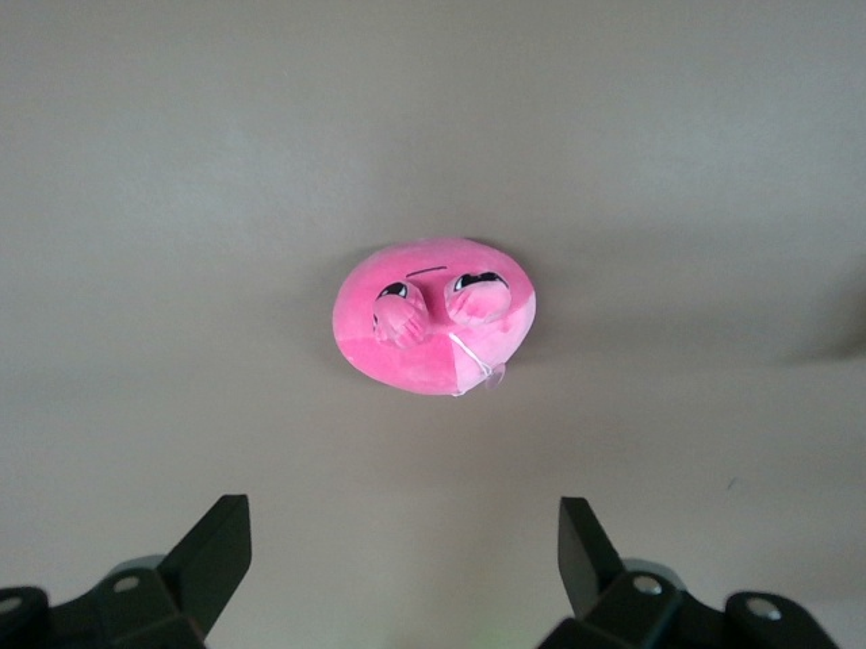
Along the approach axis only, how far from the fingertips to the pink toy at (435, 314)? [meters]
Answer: Approx. 0.268 m
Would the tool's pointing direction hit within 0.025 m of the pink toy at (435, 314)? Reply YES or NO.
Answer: NO
